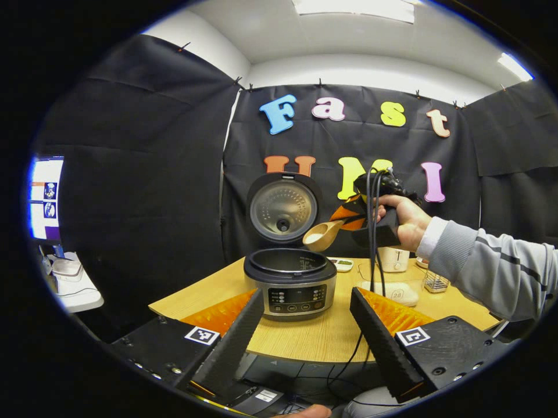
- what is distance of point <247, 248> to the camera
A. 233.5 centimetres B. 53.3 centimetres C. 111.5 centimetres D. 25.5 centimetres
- C
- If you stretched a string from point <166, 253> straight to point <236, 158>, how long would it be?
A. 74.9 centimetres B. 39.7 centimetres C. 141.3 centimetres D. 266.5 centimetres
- A
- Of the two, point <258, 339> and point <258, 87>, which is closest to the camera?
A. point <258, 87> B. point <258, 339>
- B
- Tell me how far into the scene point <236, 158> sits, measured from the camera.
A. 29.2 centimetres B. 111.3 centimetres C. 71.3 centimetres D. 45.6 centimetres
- B
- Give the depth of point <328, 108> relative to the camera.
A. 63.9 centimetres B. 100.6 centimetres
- B
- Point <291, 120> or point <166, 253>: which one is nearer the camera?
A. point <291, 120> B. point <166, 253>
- B
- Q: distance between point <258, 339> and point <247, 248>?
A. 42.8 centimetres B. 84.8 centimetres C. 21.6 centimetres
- B
